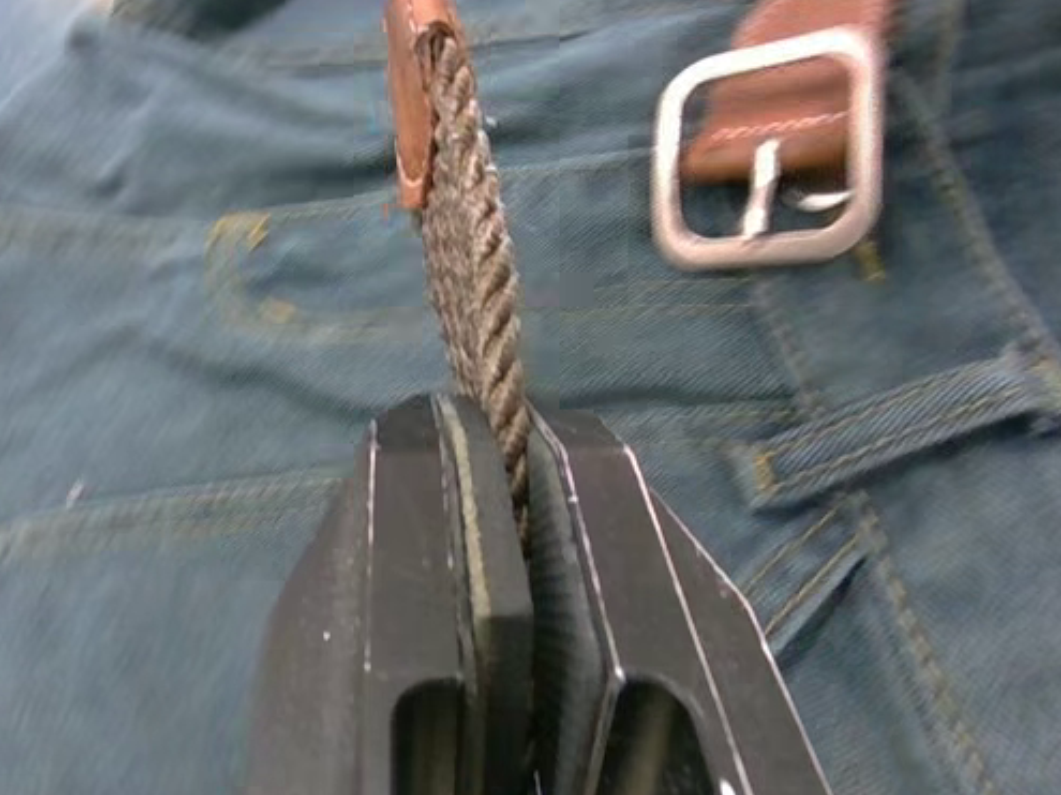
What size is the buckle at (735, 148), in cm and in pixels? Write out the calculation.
Real span ≈ 4.6 cm
Edge pixels: (654, 148), (882, 148)
Span in the image = 882 - 654 = 228 px
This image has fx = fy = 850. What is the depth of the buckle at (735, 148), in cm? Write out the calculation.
Distance from the camera = focal length * real span / span in the image = 850 * 4.6 / 228 = 17.1 cm
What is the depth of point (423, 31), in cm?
8.8
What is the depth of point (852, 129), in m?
0.162
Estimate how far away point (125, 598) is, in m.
0.199
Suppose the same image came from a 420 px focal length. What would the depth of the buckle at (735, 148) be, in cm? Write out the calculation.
Distance from the camera = focal length * real span / span in the image = 420 * 4.6 / 228 = 8.5 cm
